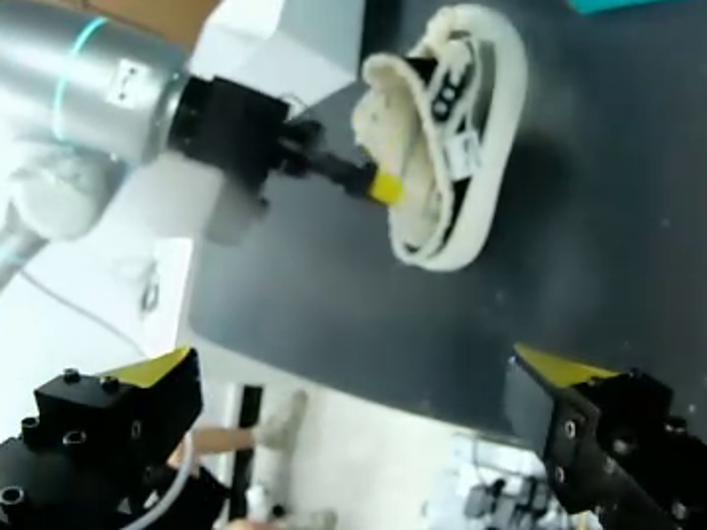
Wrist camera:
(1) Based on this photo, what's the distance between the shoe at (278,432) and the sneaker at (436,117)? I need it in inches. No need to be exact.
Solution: around 61 inches
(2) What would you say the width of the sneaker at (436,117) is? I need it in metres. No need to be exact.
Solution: around 0.14 metres
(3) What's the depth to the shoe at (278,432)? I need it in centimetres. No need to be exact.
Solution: around 147 centimetres
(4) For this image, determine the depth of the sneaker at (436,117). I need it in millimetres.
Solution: around 310 millimetres
